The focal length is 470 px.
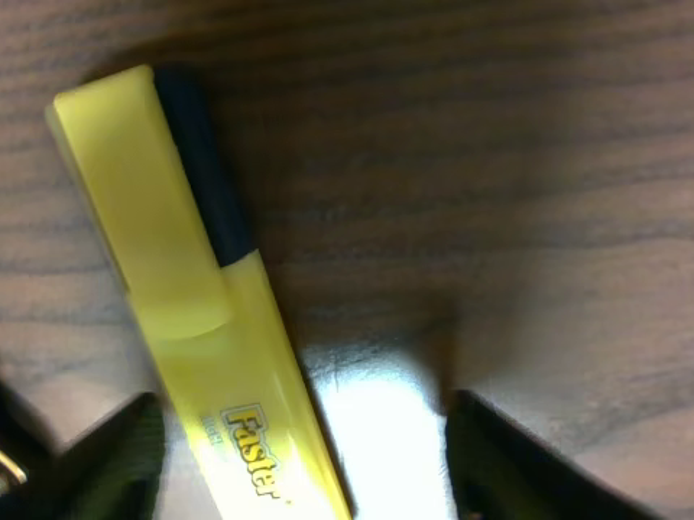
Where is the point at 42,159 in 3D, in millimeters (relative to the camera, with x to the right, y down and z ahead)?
(-58, -19, 84)

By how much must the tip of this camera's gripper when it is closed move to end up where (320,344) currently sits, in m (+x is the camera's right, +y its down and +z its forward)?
(0.004, -0.017, 0.004)

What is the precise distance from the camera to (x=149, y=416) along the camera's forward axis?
0.275 ft

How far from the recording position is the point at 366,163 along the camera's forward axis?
0.285 feet

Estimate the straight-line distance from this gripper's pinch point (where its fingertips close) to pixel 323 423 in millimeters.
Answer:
11

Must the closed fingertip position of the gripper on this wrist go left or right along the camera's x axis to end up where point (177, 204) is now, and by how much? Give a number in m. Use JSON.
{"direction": "left", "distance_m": 0.020}

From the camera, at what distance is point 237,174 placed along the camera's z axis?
0.086 m

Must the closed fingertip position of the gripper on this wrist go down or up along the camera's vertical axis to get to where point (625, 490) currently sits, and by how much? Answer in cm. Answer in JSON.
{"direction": "down", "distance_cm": 1.8}

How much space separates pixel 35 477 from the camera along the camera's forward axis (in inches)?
2.31

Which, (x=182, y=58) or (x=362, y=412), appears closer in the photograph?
(x=182, y=58)

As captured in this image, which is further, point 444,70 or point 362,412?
point 362,412

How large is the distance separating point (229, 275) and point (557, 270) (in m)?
0.063

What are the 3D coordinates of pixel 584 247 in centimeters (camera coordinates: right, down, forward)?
(4.5, -0.2, 9.4)

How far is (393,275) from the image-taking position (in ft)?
0.308

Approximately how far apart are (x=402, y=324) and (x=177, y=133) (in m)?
0.057

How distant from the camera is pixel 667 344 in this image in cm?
10.1

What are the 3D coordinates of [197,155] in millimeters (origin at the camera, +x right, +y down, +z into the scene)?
(-26, -18, 79)

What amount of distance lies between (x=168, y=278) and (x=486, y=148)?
6.1cm

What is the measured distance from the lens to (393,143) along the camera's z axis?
86 millimetres

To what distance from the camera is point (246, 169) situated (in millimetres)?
86

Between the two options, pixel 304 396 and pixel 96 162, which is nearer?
pixel 96 162

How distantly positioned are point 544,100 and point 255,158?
0.052m

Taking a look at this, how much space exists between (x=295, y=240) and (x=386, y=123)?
0.027 m

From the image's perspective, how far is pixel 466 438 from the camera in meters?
0.086

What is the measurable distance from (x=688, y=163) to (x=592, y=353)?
4.0 centimetres
